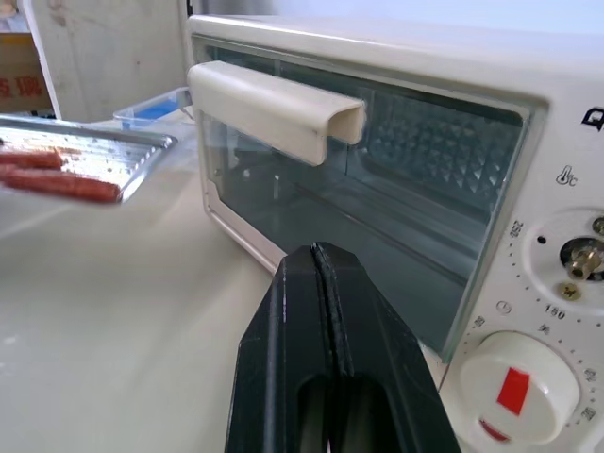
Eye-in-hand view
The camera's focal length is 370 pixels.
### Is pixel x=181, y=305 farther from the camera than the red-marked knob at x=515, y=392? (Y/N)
Y

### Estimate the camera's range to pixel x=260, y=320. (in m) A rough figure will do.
0.07 m

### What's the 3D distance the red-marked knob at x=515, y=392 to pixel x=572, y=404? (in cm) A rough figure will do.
2 cm

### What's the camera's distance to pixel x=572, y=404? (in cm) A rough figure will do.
15 cm

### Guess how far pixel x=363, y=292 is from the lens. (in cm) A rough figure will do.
7 cm

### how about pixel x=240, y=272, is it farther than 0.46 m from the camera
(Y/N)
N

